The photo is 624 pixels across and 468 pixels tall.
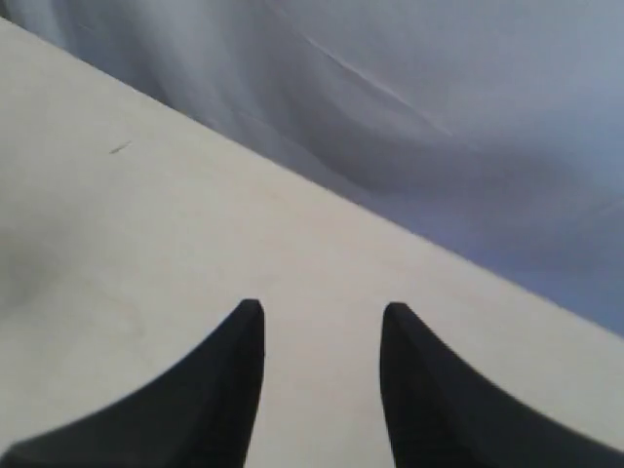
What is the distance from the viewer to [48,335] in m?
0.357

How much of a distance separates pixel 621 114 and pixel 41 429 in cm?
54.5

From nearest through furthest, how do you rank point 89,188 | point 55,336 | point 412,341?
point 412,341 < point 55,336 < point 89,188

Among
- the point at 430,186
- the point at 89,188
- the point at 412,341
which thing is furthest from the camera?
the point at 430,186

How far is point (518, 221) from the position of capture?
0.586 meters

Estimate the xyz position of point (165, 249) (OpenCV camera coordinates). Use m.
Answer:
(-0.123, 0.028, 0.408)

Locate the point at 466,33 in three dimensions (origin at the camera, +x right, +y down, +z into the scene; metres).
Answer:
(0.155, -0.182, 0.483)

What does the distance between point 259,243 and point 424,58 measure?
0.889 feet

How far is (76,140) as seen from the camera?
44.3cm

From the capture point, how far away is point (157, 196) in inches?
16.94

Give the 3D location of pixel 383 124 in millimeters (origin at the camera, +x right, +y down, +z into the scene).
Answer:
(90, -113, 594)

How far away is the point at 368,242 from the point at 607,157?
25.9 cm

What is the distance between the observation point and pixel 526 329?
1.417 ft

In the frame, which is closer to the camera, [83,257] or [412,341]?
[412,341]

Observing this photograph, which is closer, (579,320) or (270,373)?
(270,373)

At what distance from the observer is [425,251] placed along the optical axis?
1.493 ft

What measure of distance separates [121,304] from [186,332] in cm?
5.6

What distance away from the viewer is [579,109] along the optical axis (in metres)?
0.470

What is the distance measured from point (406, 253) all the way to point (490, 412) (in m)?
0.386

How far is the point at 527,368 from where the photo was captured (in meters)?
0.413

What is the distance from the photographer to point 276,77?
63.4cm

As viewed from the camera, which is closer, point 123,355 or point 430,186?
point 123,355

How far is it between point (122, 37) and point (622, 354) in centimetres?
71.2
